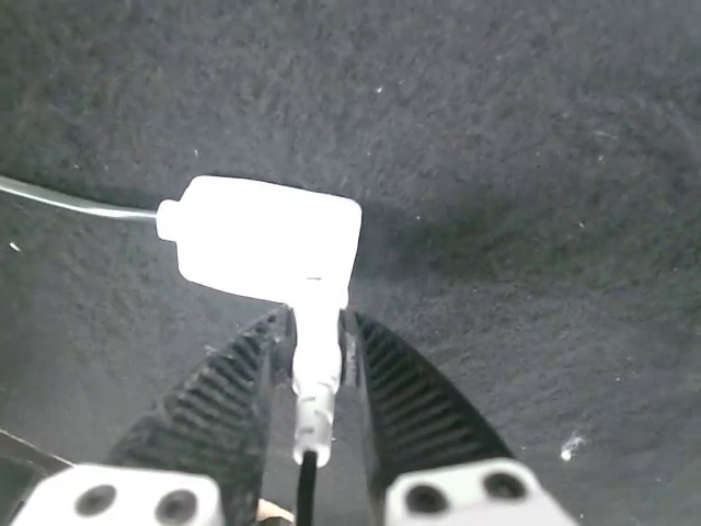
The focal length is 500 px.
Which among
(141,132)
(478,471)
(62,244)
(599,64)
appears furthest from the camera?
(62,244)

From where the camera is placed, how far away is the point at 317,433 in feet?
0.363

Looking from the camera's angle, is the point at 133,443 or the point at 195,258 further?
the point at 195,258

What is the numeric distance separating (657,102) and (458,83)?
0.045m

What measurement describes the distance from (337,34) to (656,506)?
0.232m

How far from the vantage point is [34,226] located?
0.159m

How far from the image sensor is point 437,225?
140 millimetres

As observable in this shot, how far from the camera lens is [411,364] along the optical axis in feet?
0.352

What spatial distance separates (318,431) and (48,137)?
108 mm

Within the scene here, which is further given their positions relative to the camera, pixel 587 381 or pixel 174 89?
pixel 587 381

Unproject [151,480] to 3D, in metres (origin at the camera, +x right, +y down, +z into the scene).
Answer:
(-0.029, 0.034, 0.076)

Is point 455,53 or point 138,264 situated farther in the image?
point 138,264

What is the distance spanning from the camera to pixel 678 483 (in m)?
0.202

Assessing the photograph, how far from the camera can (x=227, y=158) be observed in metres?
0.135

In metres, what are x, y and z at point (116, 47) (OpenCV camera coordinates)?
(-0.055, -0.050, 0.120)

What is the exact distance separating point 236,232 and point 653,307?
12.4cm

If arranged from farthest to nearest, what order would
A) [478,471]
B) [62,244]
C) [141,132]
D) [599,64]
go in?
1. [62,244]
2. [141,132]
3. [599,64]
4. [478,471]

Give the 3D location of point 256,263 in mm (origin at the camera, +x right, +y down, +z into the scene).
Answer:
(-24, 2, 139)

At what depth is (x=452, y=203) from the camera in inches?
5.31

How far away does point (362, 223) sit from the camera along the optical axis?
14.2 centimetres

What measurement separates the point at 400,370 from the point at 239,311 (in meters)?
0.081

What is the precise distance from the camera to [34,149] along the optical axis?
0.463 ft

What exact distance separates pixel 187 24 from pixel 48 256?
0.319ft
